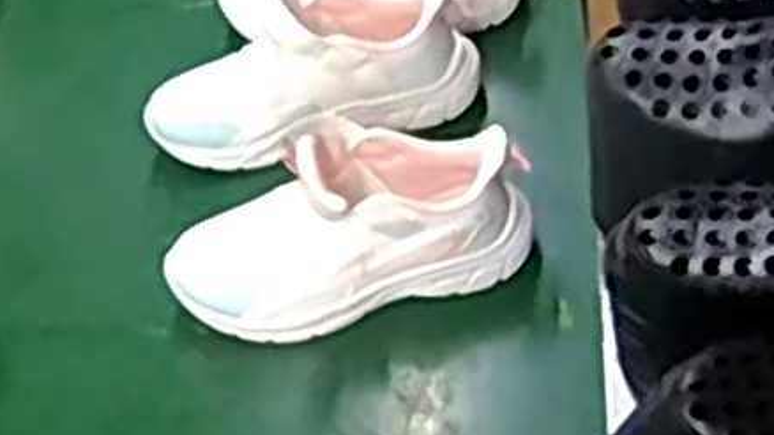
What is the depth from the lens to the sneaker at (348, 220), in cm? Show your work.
Opposite edges: (162, 271), (528, 167)
True size parallel to the image plane ≈ 26.3 cm
Size in the image = √((528 − 162)² + (271 − 167)²) = 380 px
Focal length ≈ 1300 px
Depth = focal length × true size ÷ size in the image = 1300 × 26.3 ÷ 380 = 90.0 cm
